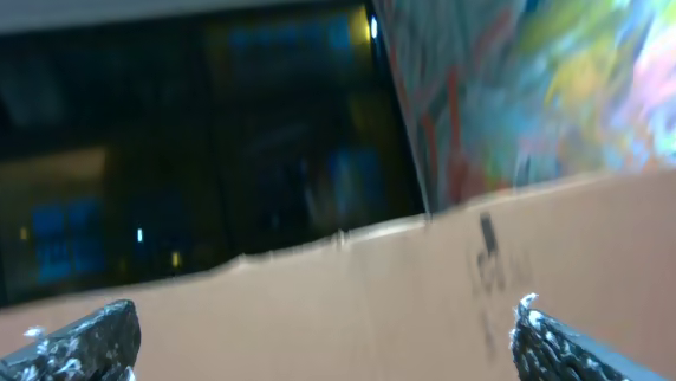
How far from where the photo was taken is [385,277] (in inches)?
23.79

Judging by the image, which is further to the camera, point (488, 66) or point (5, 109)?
point (5, 109)

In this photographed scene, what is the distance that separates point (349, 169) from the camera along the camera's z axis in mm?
2478

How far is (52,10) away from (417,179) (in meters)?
2.37

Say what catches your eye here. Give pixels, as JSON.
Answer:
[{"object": "dark window", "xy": [190, 152]}]

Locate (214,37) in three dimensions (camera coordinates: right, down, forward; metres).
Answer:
(-0.780, -0.968, 2.404)

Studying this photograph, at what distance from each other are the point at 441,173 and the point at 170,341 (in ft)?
6.03

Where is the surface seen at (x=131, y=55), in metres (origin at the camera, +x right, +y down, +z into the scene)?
(-1.251, -0.821, 2.292)

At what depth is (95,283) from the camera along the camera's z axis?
6.913 ft

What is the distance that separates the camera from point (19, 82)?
215.5 centimetres

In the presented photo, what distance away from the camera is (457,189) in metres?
2.00

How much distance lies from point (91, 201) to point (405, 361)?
2.18m

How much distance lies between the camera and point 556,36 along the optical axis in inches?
49.01

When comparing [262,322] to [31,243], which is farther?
[31,243]

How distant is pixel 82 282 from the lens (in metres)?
2.09

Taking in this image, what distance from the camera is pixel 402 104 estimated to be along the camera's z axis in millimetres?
2541

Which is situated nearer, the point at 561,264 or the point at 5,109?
the point at 561,264

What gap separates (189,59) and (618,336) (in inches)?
96.32
